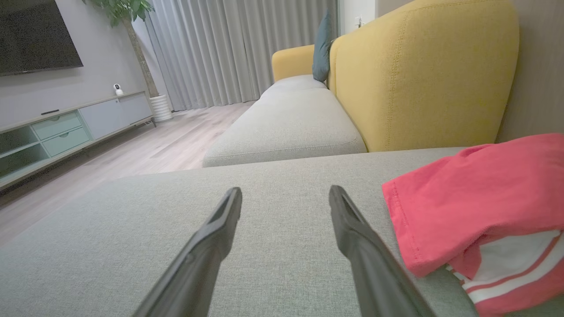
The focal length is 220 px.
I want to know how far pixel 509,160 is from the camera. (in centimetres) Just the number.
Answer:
19.9
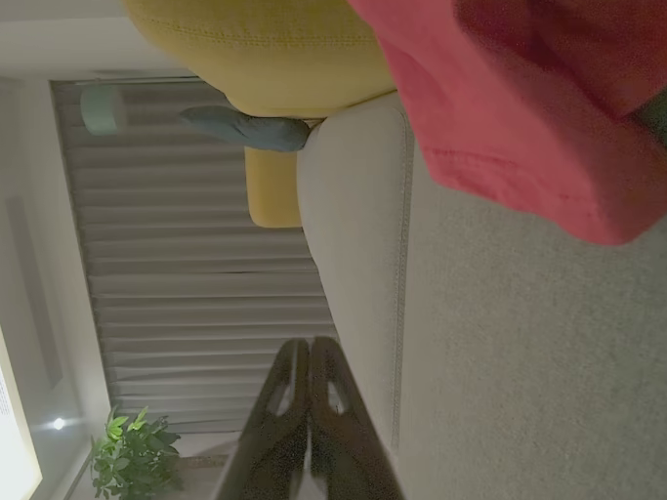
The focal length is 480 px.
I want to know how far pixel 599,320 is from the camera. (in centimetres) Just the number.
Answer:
17.2
